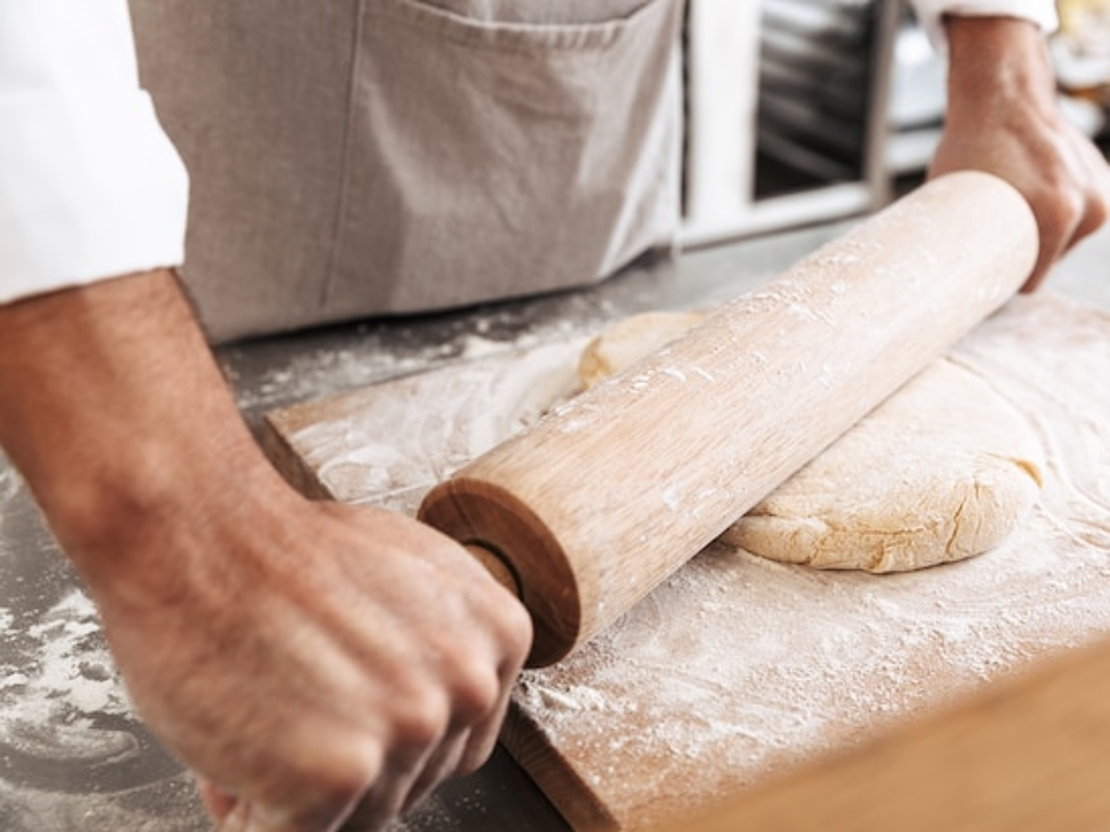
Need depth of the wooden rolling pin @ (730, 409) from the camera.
about 72.1cm

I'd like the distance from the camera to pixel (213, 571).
about 57.6cm

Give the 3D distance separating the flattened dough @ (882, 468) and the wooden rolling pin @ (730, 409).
about 8.4cm

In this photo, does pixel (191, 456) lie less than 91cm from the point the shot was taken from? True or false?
true

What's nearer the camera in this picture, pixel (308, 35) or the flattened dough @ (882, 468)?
the flattened dough @ (882, 468)

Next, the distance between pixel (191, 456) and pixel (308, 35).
about 36.2cm

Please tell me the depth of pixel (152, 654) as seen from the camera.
about 56.8cm

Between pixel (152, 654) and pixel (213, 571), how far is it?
about 3.2cm

